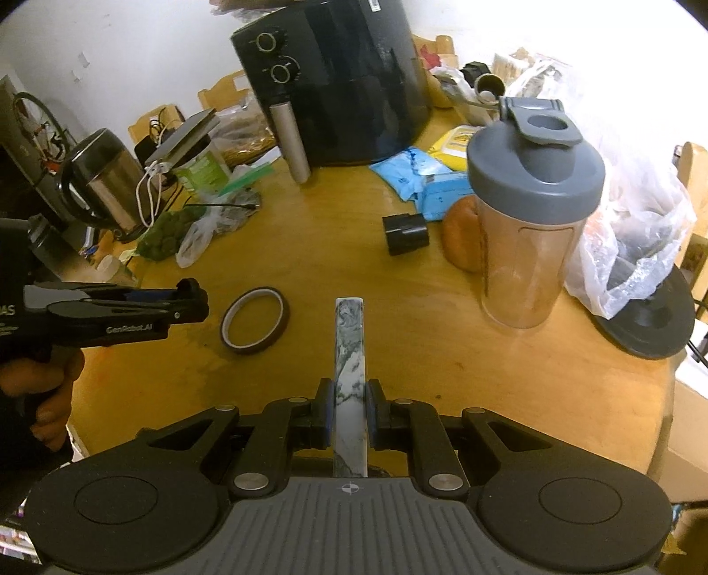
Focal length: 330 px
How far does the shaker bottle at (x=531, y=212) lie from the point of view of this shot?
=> The camera is 6.1 inches from the shaker bottle at (x=531, y=212).
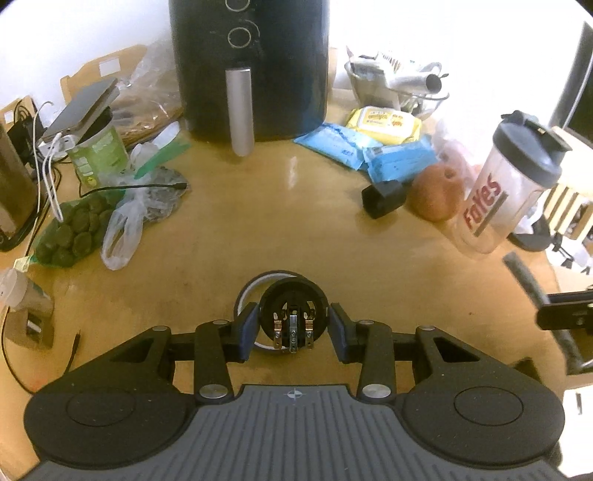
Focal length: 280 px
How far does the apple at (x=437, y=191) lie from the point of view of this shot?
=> The camera is 12.2 inches from the apple at (x=437, y=191).
